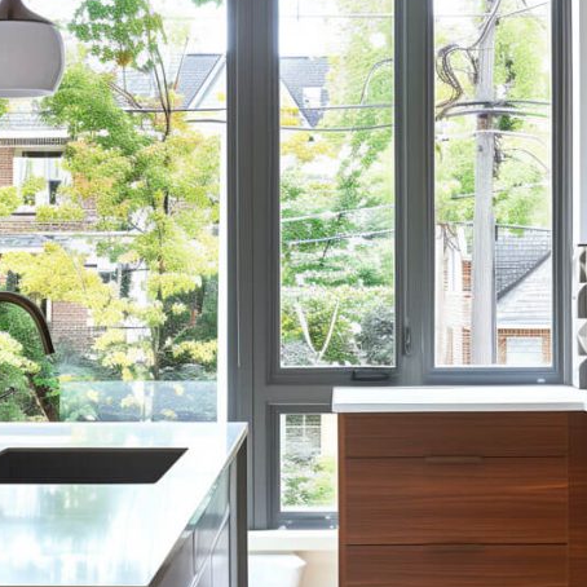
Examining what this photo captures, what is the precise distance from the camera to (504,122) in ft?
13.7

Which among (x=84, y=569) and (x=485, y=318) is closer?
(x=84, y=569)

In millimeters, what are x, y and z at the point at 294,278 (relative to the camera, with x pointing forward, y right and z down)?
(4229, 4, -53)

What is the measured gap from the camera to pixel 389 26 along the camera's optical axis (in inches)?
166

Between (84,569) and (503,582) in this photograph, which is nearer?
(84,569)

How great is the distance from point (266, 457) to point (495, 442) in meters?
0.93

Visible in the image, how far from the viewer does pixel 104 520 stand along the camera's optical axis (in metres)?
1.79

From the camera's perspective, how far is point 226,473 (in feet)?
8.71

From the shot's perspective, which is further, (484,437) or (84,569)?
(484,437)

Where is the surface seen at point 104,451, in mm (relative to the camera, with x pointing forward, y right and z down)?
(2573, -404, 340)

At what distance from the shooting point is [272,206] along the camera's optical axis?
166 inches

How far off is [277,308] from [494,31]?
125 centimetres

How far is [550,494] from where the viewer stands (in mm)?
3632

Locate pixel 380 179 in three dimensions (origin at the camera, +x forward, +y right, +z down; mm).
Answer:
(4211, 312, -408)

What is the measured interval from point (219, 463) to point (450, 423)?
1448mm

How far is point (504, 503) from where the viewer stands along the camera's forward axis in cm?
364

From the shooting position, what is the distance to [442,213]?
4195 millimetres

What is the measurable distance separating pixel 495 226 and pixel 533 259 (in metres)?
0.18

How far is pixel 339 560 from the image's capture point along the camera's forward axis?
12.1ft

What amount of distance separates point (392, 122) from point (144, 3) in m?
0.97

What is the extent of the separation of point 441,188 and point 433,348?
572 millimetres
